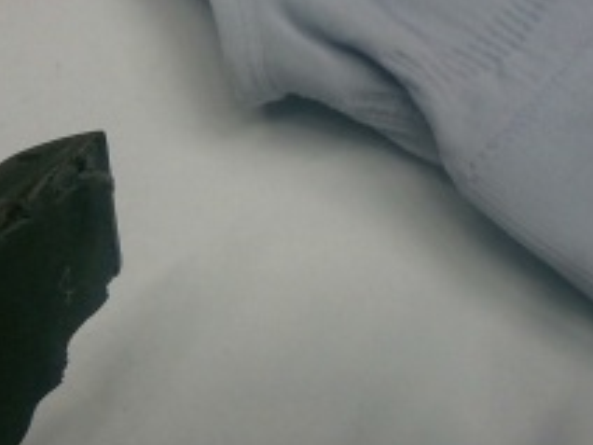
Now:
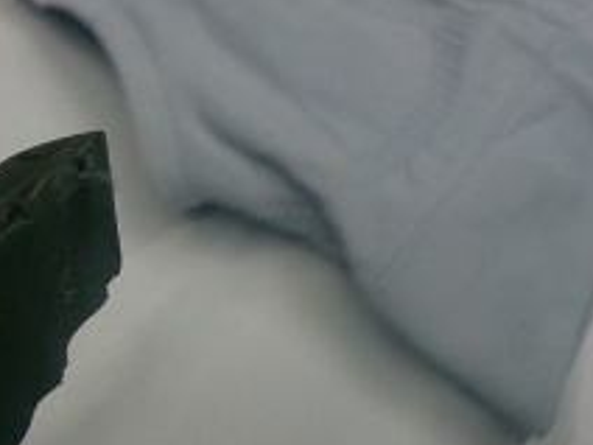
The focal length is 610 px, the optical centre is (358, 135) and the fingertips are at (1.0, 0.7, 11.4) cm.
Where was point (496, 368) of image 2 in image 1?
out of view
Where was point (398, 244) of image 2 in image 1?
[492, 135]
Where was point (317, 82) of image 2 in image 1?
out of view
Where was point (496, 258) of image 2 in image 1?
out of view
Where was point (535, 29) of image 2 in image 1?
out of view
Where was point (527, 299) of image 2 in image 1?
out of view
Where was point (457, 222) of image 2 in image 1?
[553, 119]
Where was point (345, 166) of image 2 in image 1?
[434, 59]
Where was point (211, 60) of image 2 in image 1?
out of view
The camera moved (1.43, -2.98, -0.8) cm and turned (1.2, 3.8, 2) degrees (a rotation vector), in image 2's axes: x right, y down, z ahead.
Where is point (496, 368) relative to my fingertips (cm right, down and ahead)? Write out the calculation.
Same point in image 1: out of view, so can't triangulate
Estimated depth ≈ 16.4 cm
Right of the camera = (x − centre x) × depth ÷ focal length = (496 − 358) × 16.4 ÷ 610 = 3.7 cm
Down from the camera = (y − centre y) × depth ÷ focal length = (368 − 135) × 16.4 ÷ 610 = 6.3 cm
From the fingertips = (right, down, depth) − fingertips = (3.7, 6.3, 16.4) − (1.0, 0.7, 11.4) = (2.7, 5.6, 5.0) cm
Is that point where the fingertips would close? no
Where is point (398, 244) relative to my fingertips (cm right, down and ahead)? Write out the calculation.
Same point in image 1: (492, 135)
Lens distortion: small
With the camera's turn undone = (492, 135) rotated by (-1.2, -3.8, -2) degrees = (450, 144)
Parallax in y = 144 − 244 = -100 px
Pixels from centre = 144 − 135 = 9 px
Depth = (focal length × move down − pixels from centre × move ahead) ÷ parallax = (610 × (-2.98) − 9 × (-0.8)) ÷ (-100) = (-1817.8 − (-7.2)) ÷ (-100) = -1810.6 ÷ (-100) = 18.1 cm
Right of the camera = (x − centre x) × depth ÷ focal length = (398 − 358) × 18.1 ÷ 610 = 1.2 cm
Down from the camera = (y − centre y) × depth ÷ focal length = (244 − 135) × 18.1 ÷ 610 = 3.2 cm
From the fingertips = (right, down, depth) − fingertips = (1.2, 3.2, 18.1) − (1.0, 0.7, 11.4) = (0.2, 2.5, 6.7) cm
Is that point where the fingertips would close? no
